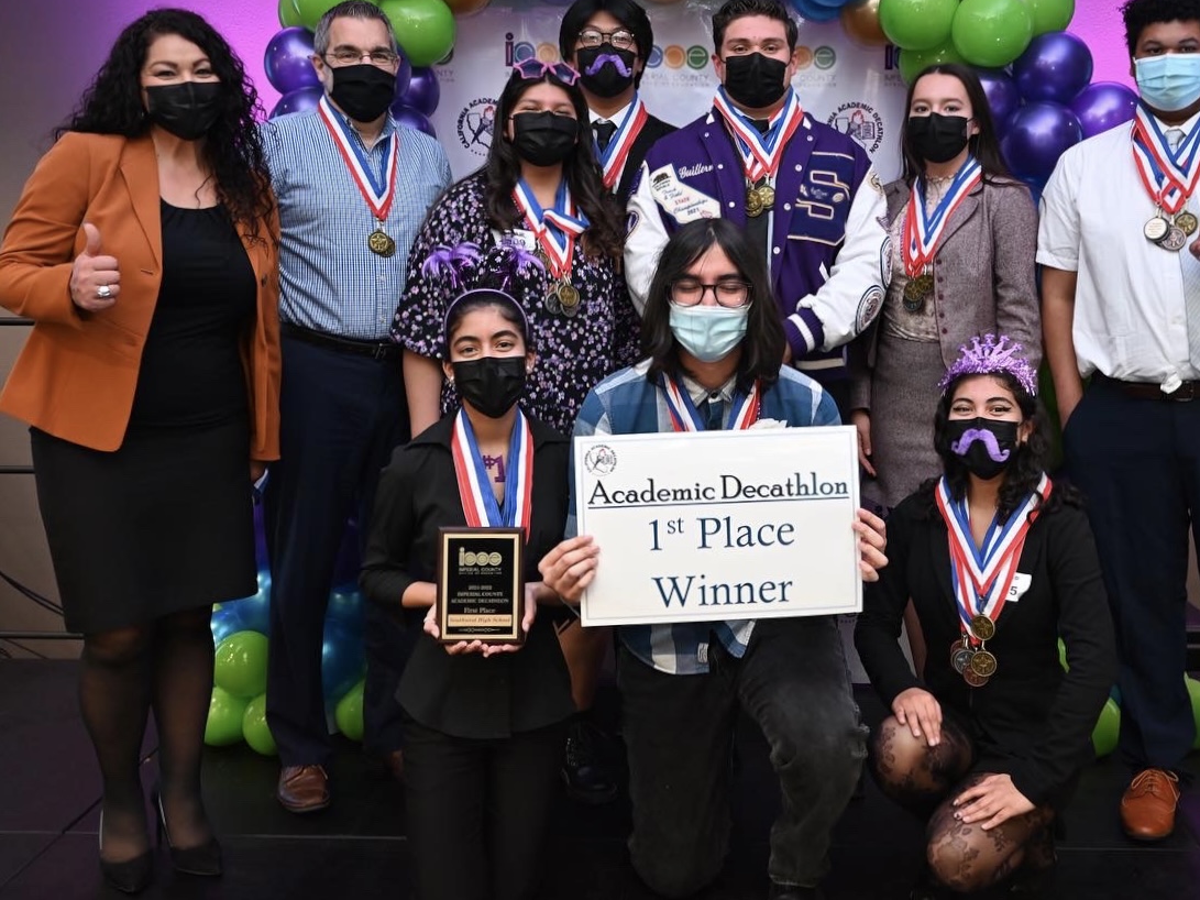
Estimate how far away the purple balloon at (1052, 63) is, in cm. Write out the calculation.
Endpoints: (1011, 68), (1093, 68)
Actual span ≈ 25.8 cm
Span in the image = 1093 - 1011 = 82 px
Focal length ≈ 1230 px
Depth = focal length × actual span / span in the image = 1230 × 25.8 / 82 = 387.0 cm
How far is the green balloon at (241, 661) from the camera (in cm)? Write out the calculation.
Endpoints: (247, 630), (247, 700)
Actual span ≈ 21.3 cm
Span in the image = 700 - 630 = 70 px
Depth = focal length × actual span / span in the image = 1230 × 21.3 / 70 = 374.3 cm
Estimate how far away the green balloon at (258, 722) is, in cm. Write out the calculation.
Endpoints: (256, 696), (268, 756)
Actual span ≈ 18.5 cm
Span in the image = √((268 - 256)² + (756 - 696)²) = 61 px
Depth = focal length × actual span / span in the image = 1230 × 18.5 / 61 = 373.0 cm
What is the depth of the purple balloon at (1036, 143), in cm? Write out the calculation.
Endpoints: (1066, 107), (1012, 174)
Actual span ≈ 26.8 cm
Span in the image = √((1066 - 1012)² + (174 - 107)²) = 86 px
Depth = focal length × actual span / span in the image = 1230 × 26.8 / 86 = 383.3 cm
